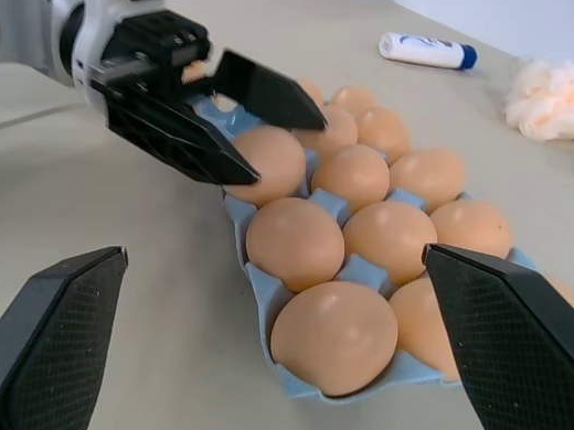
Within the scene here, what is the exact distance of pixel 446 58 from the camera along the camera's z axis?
24.41 inches

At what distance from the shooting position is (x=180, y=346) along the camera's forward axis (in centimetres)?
18.4

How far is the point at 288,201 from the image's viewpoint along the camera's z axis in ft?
0.67

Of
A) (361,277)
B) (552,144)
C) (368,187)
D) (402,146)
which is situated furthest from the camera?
(552,144)

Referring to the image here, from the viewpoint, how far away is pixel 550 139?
0.47 metres

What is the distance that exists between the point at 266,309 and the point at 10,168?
0.629 feet

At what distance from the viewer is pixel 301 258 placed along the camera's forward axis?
0.19 m

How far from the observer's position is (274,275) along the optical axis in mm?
190

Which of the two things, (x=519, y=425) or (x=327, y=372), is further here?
(x=327, y=372)

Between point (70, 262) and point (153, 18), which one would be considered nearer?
point (70, 262)

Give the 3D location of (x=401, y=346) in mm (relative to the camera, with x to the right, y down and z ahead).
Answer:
(46, 53, 178)

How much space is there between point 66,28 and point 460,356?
24.2 centimetres

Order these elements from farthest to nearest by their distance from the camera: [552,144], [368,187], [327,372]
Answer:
[552,144] > [368,187] > [327,372]

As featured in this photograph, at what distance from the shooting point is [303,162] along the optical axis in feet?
0.79

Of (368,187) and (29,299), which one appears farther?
(368,187)

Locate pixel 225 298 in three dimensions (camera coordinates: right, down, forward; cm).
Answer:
(-3.0, 4.1, 21.2)

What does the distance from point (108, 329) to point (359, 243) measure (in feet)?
0.47

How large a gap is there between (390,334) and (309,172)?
0.12 metres

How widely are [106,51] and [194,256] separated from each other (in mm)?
113

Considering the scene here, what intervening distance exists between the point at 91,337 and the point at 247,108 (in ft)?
0.69

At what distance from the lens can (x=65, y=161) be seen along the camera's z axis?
0.27m

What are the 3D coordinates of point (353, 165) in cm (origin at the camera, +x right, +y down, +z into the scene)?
(3.6, -2.7, 24.1)

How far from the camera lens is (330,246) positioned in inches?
7.55
